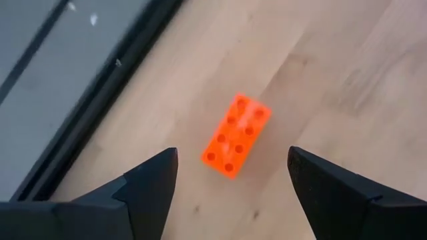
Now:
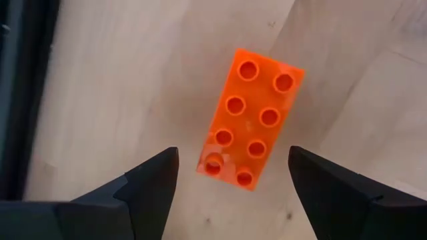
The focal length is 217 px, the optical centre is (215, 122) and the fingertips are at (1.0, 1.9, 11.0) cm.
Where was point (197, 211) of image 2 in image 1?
[190, 199]
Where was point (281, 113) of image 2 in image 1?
[256, 129]
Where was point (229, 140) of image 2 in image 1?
[224, 140]
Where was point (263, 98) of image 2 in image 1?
[247, 120]
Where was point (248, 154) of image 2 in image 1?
[234, 151]
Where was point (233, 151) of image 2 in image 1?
[225, 147]
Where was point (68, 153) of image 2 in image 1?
[116, 140]
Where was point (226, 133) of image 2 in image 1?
[223, 136]
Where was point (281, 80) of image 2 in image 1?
[258, 113]
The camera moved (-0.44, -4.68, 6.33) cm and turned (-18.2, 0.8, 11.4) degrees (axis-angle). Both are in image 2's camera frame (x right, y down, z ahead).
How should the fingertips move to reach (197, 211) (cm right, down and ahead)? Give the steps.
In image 1: (190, 199)
Lens distortion: small
Corrected for the turn = (190, 199) rotated by (18.2, -0.8, -11.4) degrees = (197, 131)
Parallax in y = 131 - 211 = -80 px
Pixels from centre = 131 - 122 = 9 px
Depth = (focal length * move down - pixels from centre * move ahead) / parallax = (217 * (-4.68) - 9 * 6.33) / (-80) = (-1015.56 - 56.97) / (-80) = -1072.53 / (-80) = 13.4 cm
Right of the camera = (x - centre x) * depth / focal length = (197 - 215) * 13.4 / 217 = -1.1 cm
Down from the camera = (y - centre y) * depth / focal length = (211 - 122) * 13.4 / 217 = 5.5 cm
Offset = (right, down, depth) - fingertips = (-1.1, 5.5, 13.4) - (1.0, 1.9, 11.0) = (-2.1, 3.6, 2.4) cm
Would closing now pinch that exact spot? no
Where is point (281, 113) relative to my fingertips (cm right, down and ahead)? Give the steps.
In image 1: (256, 129)
Lens distortion: small
Corrected for the turn = (256, 129) rotated by (18.2, -0.8, -11.4) degrees = (248, 50)
Parallax in y = 50 - 113 = -63 px
Pixels from centre = 50 - 122 = -72 px
Depth = (focal length * move down - pixels from centre * move ahead) / parallax = (217 * (-4.68) - (-72) * 6.33) / (-63) = (-1015.56 - (-455.76)) / (-63) = -559.8 / (-63) = 8.9 cm
Right of the camera = (x - centre x) * depth / focal length = (281 - 215) * 8.9 / 217 = 2.7 cm
Down from the camera = (y - centre y) * depth / focal length = (113 - 122) * 8.9 / 217 = -0.4 cm
Offset = (right, down, depth) - fingertips = (2.7, -0.4, 8.9) - (1.0, 1.9, 11.0) = (1.7, -2.3, -2.1) cm
Would closing now pinch that exact spot? no
